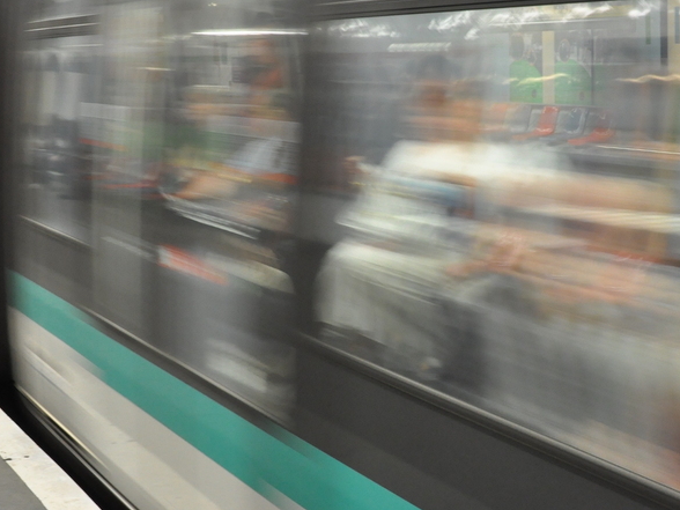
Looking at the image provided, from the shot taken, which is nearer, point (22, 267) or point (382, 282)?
point (382, 282)

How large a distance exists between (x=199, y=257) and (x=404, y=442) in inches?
43.0

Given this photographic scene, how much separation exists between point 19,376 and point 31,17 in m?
1.63

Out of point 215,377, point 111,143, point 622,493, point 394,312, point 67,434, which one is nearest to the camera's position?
point 622,493

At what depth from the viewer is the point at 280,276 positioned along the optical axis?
107 inches

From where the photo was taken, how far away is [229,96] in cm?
299

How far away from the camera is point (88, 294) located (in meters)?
4.11

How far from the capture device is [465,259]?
6.89 ft

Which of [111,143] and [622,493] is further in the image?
[111,143]

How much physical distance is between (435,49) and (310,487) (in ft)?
3.52

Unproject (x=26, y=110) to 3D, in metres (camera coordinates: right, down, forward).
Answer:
(-1.29, -0.59, 4.84)

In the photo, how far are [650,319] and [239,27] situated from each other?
1.54 metres

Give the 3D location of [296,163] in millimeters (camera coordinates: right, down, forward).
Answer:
(-97, -205, 2629)

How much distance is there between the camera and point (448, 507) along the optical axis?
7.10 ft

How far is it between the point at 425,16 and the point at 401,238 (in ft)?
1.41

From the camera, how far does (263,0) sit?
2.79 metres

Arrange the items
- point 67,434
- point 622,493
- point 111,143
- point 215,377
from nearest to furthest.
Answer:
point 622,493 → point 215,377 → point 111,143 → point 67,434

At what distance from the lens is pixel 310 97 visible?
8.42 feet

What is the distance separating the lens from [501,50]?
1.98m

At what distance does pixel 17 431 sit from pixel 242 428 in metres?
1.98

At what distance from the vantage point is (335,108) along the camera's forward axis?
2.48m

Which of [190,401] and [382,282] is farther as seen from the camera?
[190,401]

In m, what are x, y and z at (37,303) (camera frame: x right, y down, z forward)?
(-1.23, 0.20, 4.80)
